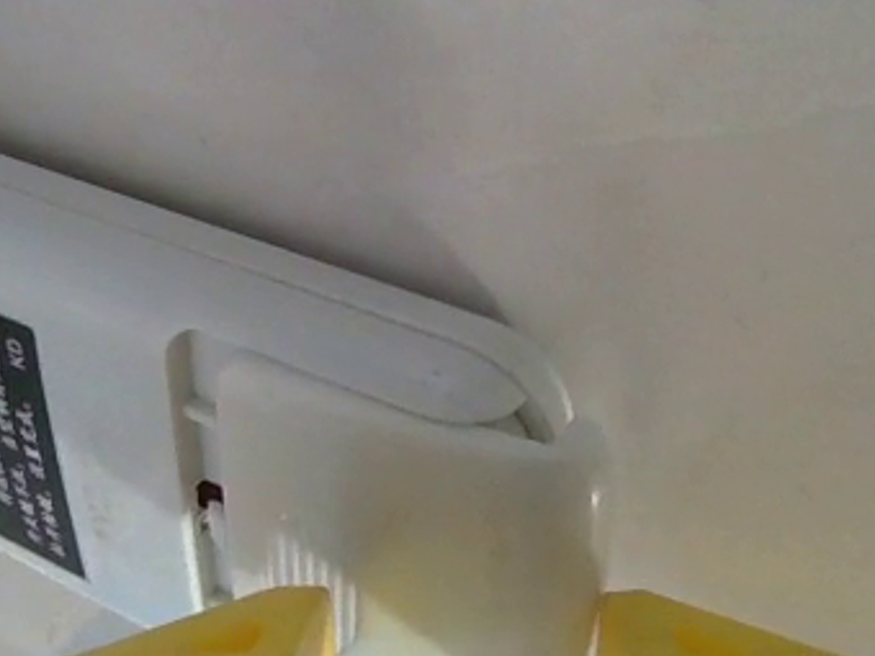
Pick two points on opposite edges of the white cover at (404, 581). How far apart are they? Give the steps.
Physical span ≈ 3.6 cm
Edge pixels: (225, 545), (595, 621)
Span in the image = sqrt((595 - 225)^2 + (621 - 545)^2) = 378 px
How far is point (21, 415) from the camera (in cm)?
10.4
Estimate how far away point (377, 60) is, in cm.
8.5
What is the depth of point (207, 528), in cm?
10.1
